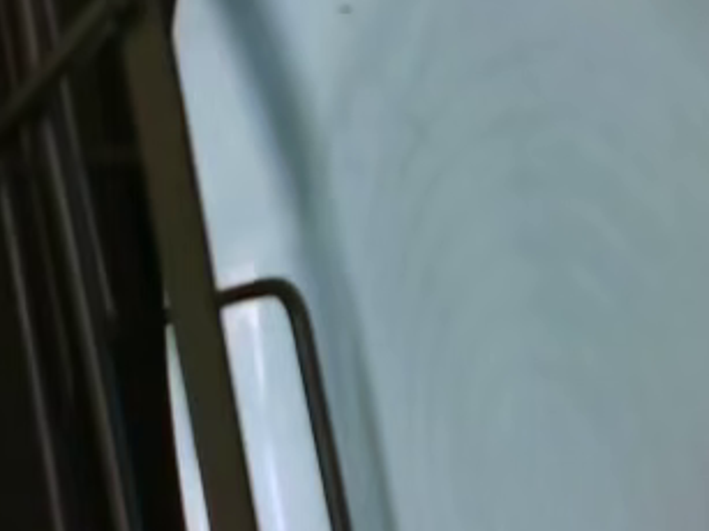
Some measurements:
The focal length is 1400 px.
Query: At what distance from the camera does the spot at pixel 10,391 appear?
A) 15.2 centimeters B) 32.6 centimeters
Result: B)
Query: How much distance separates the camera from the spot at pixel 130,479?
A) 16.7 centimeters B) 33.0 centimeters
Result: B)
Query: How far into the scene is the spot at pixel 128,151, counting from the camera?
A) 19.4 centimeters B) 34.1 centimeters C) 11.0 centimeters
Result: B)
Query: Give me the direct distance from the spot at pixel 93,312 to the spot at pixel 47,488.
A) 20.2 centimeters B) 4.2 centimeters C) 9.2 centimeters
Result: B)
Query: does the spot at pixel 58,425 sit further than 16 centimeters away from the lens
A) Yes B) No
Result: A)
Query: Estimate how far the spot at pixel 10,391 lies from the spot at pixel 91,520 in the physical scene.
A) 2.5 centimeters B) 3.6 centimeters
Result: B)
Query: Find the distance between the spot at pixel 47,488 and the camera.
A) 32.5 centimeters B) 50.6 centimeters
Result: A)
